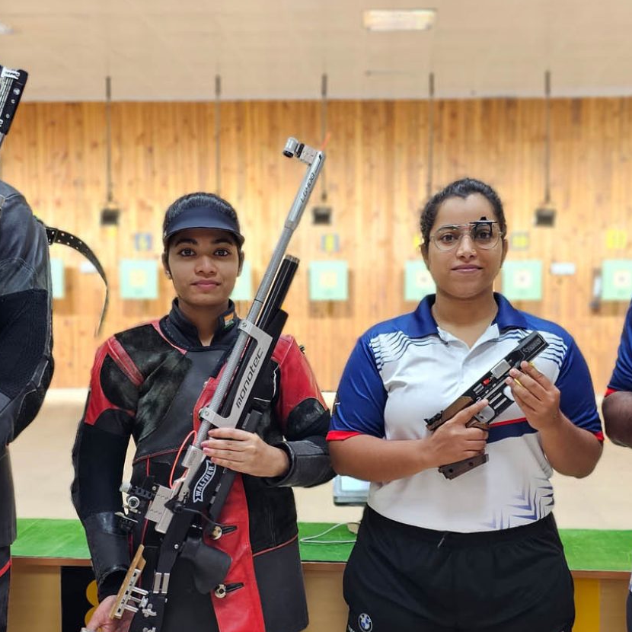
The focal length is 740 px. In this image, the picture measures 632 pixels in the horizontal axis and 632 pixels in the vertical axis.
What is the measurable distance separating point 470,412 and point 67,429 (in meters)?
6.00

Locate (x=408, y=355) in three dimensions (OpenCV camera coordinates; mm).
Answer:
(186, 80, 1474)

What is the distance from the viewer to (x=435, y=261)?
4.96ft

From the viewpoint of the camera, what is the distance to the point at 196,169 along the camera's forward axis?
813cm

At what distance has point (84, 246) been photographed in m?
1.82

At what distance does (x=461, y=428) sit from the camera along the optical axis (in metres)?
1.34

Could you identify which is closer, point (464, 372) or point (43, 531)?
point (464, 372)

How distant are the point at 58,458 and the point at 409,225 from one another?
14.3 feet

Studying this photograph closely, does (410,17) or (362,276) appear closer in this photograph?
(410,17)

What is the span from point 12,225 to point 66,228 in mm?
7393

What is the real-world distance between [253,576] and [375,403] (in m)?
0.42

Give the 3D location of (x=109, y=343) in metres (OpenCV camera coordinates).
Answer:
(-0.42, 0.06, 1.51)

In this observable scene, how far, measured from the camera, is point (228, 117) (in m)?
8.04

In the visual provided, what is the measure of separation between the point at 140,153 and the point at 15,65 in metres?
1.54

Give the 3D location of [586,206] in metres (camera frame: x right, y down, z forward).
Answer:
(2.90, -1.17, 7.86)

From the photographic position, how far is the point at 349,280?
318 inches

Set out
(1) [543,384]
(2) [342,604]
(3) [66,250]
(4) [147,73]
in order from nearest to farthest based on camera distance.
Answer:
1. (1) [543,384]
2. (2) [342,604]
3. (4) [147,73]
4. (3) [66,250]

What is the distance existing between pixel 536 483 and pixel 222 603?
66 cm

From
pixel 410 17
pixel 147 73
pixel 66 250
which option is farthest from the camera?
pixel 66 250

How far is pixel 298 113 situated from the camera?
7989mm

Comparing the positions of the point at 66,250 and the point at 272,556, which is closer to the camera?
the point at 272,556

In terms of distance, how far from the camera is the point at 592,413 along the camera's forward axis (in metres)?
1.45

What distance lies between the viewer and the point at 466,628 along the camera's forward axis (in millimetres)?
1381
